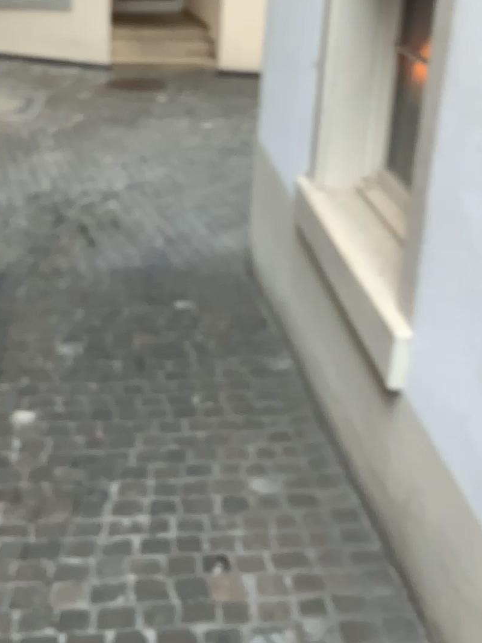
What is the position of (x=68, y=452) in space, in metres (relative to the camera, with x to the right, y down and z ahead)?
(-0.57, 0.43, 3.25)

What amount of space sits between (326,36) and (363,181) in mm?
559

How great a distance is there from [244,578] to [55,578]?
50 cm

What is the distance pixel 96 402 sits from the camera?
361 cm

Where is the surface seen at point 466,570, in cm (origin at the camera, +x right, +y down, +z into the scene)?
(48, 53, 218)

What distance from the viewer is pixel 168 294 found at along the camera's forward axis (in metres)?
4.72

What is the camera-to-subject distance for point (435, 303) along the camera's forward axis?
241 cm

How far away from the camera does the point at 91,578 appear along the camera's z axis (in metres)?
2.61

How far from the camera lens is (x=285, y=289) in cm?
428

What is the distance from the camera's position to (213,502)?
2.99 metres

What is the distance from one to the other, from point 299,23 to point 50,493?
2250 millimetres

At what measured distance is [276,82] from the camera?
14.5ft

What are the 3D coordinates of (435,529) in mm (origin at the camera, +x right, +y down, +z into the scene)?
(454, 485, 2372)

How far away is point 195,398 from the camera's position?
145 inches

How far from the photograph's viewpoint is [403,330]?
259cm
